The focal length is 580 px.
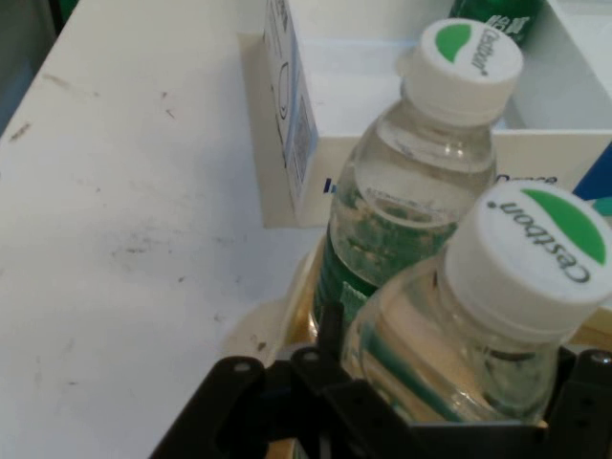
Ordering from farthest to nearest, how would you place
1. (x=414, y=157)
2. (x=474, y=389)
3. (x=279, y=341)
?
1. (x=279, y=341)
2. (x=414, y=157)
3. (x=474, y=389)

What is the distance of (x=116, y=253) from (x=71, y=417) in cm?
9.6

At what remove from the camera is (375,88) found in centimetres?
45.6

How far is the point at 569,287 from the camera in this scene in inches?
4.60

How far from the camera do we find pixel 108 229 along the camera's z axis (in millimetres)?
348

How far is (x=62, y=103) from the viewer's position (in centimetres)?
40.5

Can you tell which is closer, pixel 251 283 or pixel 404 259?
pixel 404 259

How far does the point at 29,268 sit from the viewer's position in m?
0.326

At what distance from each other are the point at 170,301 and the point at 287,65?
170 millimetres

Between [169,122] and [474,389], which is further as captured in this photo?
[169,122]

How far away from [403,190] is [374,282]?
48 millimetres

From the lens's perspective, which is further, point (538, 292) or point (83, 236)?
point (83, 236)

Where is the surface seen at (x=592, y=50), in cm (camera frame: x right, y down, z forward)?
(19.2, -12.1, 39.2)

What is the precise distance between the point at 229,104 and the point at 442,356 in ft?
1.059

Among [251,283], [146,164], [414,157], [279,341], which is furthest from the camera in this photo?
[146,164]

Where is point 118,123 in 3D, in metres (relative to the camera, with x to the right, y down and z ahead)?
(-0.129, -0.073, 0.400)

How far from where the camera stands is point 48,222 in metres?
0.345

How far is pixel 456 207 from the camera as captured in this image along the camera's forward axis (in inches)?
7.85

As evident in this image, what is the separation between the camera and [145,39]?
45.8cm

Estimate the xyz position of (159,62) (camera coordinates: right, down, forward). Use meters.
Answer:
(-0.112, -0.128, 0.444)

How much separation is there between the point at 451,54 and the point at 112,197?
0.256 meters

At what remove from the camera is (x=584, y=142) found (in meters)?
0.340

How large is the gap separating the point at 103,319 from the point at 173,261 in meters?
0.051
